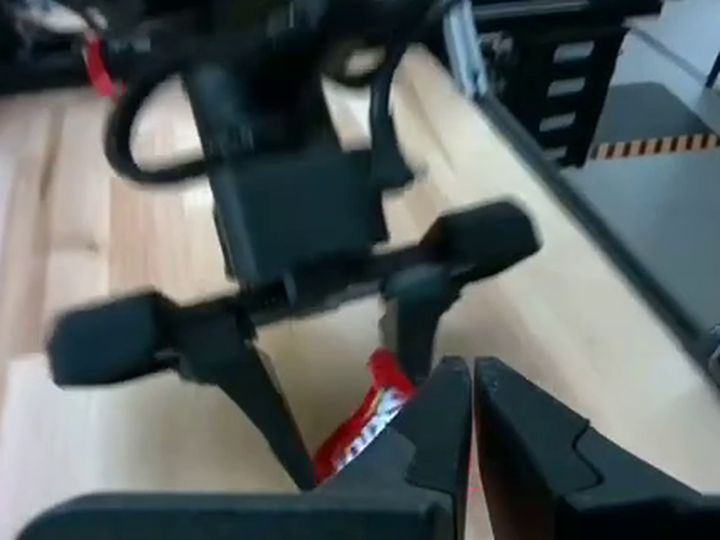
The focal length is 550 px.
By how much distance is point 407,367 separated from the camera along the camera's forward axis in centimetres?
21.8

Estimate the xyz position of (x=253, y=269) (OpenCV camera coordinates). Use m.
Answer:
(-0.037, 0.000, 0.198)

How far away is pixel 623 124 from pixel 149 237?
2.02 m

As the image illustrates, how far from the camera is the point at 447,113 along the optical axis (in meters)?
0.43

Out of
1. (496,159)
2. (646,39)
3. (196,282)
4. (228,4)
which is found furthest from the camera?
(646,39)

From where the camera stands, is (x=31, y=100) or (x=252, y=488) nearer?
(x=252, y=488)

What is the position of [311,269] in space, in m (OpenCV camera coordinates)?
(-0.017, 0.000, 0.203)

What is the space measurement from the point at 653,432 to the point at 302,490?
15.6 centimetres

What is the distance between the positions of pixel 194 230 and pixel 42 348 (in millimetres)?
103

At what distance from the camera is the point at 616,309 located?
0.28 meters

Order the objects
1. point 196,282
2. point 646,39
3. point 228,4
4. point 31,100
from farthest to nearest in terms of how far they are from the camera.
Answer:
point 646,39
point 31,100
point 196,282
point 228,4

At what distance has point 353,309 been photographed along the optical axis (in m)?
0.29

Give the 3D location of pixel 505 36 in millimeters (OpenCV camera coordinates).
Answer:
(147, -236, 541)

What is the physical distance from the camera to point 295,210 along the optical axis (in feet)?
0.64

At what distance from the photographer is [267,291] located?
0.703 ft

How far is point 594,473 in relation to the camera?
58mm

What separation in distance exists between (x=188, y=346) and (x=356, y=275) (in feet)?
0.22

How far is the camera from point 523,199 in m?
0.35

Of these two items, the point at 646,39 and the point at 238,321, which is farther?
the point at 646,39

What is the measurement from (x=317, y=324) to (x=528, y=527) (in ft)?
0.73

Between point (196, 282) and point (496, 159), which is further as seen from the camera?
point (496, 159)

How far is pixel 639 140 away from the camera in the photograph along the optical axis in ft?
6.11

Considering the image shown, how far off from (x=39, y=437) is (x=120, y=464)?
1.60 inches
